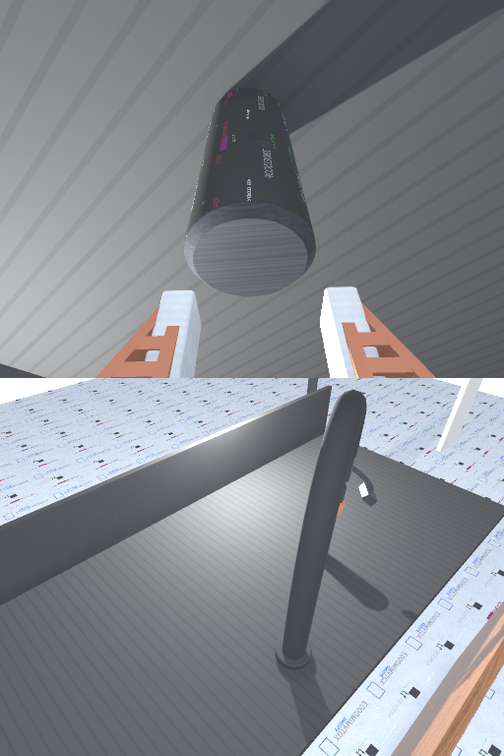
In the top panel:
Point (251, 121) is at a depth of 16.9 cm.
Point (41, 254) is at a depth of 31.1 cm.
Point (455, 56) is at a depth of 20.9 cm.
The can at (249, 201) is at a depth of 11.3 cm.
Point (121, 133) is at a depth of 23.7 cm.
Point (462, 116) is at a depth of 23.4 cm.
